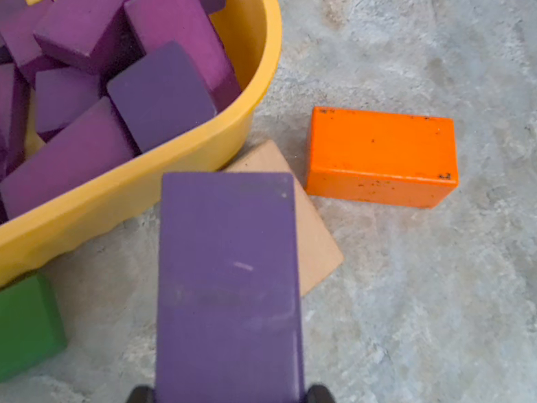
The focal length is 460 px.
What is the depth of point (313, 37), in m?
0.247
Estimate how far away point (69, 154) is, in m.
0.175
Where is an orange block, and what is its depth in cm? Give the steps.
Pixel: (379, 157)
Opposite edges: (310, 152), (457, 164)
Apparent span = √((457 − 310)² + (164 − 152)²) = 147 px
Actual span ≈ 5.9 cm
Distance from the camera = focal length × actual span ÷ apparent span = 460 × 5.9 ÷ 147 = 18.5 cm
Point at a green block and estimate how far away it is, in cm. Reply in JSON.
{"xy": [17, 334], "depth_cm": 18.1}
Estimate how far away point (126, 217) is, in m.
0.196
